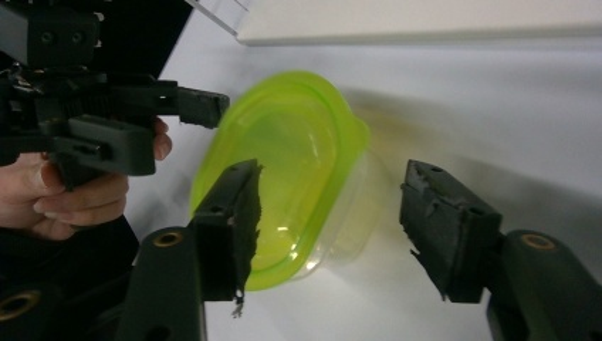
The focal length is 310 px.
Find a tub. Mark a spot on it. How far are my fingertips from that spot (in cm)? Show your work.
Where the fingertips would meet: pixel (324, 188), depth ~ 11.2 cm
Tub: pixel (298, 164), depth ~ 13.6 cm
Ahead = object depth - fingertip depth = 13.6 - 11.2 = 2.4 cm
Right of the fingertips ~ -1.0 cm
Down from the fingertips ~ -0.9 cm
Straight-line distance = sqrt(ahead**2 + right**2 + down**2) = sqrt(2.4**2 + (-1.0)**2 + (-0.9)**2) = 2.8 cm
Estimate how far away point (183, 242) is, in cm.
6.5
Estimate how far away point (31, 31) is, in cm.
17.8
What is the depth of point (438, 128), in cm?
15.8
